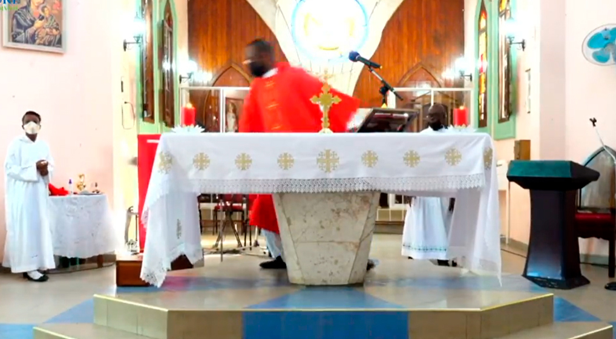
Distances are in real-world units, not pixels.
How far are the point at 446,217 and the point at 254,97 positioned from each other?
92.1 inches

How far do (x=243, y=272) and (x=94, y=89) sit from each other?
378 centimetres

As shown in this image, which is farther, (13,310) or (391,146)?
(13,310)

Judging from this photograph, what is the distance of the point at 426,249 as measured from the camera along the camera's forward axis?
238 inches

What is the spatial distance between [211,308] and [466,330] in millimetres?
1422

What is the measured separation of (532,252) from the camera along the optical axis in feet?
18.7

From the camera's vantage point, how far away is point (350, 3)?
12.6m

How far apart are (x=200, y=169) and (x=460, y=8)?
9.81 meters

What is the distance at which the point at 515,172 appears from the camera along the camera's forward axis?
18.5 ft

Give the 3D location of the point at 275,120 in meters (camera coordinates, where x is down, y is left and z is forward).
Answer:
(-0.38, 0.26, 4.92)

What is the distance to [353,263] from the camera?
415cm

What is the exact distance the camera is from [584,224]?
6.32 m

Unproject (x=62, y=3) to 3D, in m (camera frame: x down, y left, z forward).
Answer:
(-1.91, 2.83, 7.23)

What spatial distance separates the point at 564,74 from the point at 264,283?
507cm

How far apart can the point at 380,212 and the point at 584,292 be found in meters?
5.55

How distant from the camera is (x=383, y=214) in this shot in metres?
10.9

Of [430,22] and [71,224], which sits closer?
[71,224]

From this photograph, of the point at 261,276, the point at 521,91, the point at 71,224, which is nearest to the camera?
the point at 261,276

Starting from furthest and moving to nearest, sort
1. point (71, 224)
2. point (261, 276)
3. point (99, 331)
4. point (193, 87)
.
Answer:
point (193, 87)
point (71, 224)
point (261, 276)
point (99, 331)

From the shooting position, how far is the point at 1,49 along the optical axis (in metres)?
6.84

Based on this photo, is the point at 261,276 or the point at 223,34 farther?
the point at 223,34

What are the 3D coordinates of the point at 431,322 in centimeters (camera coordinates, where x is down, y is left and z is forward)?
(84, -68, 349)

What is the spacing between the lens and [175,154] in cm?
394
